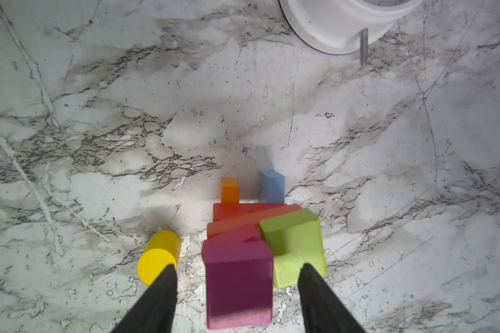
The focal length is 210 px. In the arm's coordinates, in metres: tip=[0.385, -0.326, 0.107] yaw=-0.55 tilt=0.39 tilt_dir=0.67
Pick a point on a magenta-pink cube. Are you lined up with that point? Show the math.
Magenta-pink cube: at (239, 263)
Going straight down, the gripper lands at: (234, 278)
Error right in the picture ≈ 0.001 m
Error up in the picture ≈ 0.009 m
Picture right, in the arm's axes = (cos(yaw), sin(yaw)) = (cos(-0.55), sin(-0.55)) = (0.853, -0.523)
Picture up, in the arm's axes = (-sin(yaw), cos(yaw)) = (0.523, 0.853)
Move = error right · picture right + error up · picture up = 0.001 · (0.853, -0.523) + 0.009 · (0.523, 0.853) = (0.006, 0.007) m
Target = tip + move = (0.385, -0.326) + (0.006, 0.007) = (0.391, -0.319) m
Length of the move = √(0.006² + 0.007²) = 0.009 m
Lined up (within 0.02 m)? 0.009 < 0.02, so yes
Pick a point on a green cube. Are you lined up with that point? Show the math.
Green cube: at (293, 236)
Going straight down, the gripper lands at: (234, 278)
Error right in the picture ≈ 0.032 m
Error up in the picture ≈ 0.011 m
Picture right, in the arm's axes = (cos(yaw), sin(yaw)) = (cos(-0.55), sin(-0.55)) = (0.853, -0.523)
Picture up, in the arm's axes = (-sin(yaw), cos(yaw)) = (0.523, 0.853)
Move = error right · picture right + error up · picture up = 0.032 · (0.853, -0.523) + 0.011 · (0.523, 0.853) = (0.033, -0.007) m
Target = tip + move = (0.385, -0.326) + (0.033, -0.007) = (0.418, -0.333) m
Length of the move = √(0.033² + (-0.007)²) = 0.034 m
Lined up (within 0.02 m)? 0.034 ≥ 0.02, so no
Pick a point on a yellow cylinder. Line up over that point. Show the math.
Yellow cylinder: at (162, 249)
Going straight down, the gripper lands at: (234, 278)
Error right in the picture ≈ -0.046 m
Error up in the picture ≈ -0.021 m (measured in the arm's xy plane; from this camera angle, the point appears above the landing spot)
Picture right, in the arm's axes = (cos(yaw), sin(yaw)) = (cos(-0.55), sin(-0.55)) = (0.853, -0.523)
Picture up, in the arm's axes = (-sin(yaw), cos(yaw)) = (0.523, 0.853)
Move = error right · picture right + error up · picture up = -0.046 · (0.853, -0.523) + (-0.021) · (0.523, 0.853) = (-0.050, 0.006) m
Target = tip + move = (0.385, -0.326) + (-0.050, 0.006) = (0.335, -0.320) m
Length of the move = √((-0.050)² + 0.006²) = 0.050 m
Lined up to begin with (within 0.02 m)? 0.050 ≥ 0.02, so no
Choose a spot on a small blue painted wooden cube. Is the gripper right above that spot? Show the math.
Small blue painted wooden cube: at (272, 180)
Going straight down, the gripper lands at: (234, 278)
Error right in the picture ≈ 0.040 m
Error up in the picture ≈ 0.026 m
Picture right, in the arm's axes = (cos(yaw), sin(yaw)) = (cos(-0.55), sin(-0.55)) = (0.853, -0.523)
Picture up, in the arm's axes = (-sin(yaw), cos(yaw)) = (0.523, 0.853)
Move = error right · picture right + error up · picture up = 0.040 · (0.853, -0.523) + 0.026 · (0.523, 0.853) = (0.048, 0.001) m
Target = tip + move = (0.385, -0.326) + (0.048, 0.001) = (0.433, -0.325) m
Length of the move = √(0.048² + 0.001²) = 0.048 m
Lined up (within 0.02 m)? 0.048 ≥ 0.02, so no
